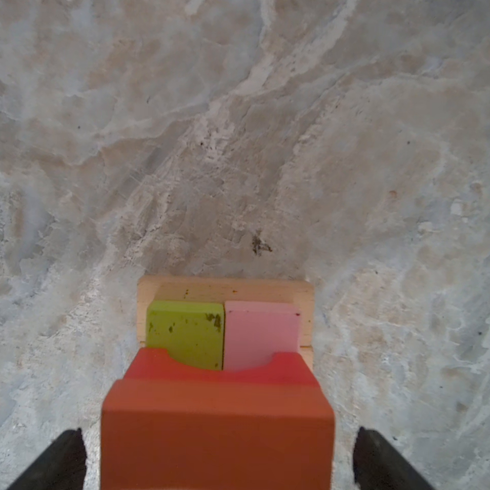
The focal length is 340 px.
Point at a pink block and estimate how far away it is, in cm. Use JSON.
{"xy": [262, 335], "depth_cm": 13.1}
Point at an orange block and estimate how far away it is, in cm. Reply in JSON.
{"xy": [218, 449], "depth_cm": 8.8}
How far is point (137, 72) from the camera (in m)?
0.150
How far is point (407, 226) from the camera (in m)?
0.158
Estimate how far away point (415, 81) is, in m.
0.153
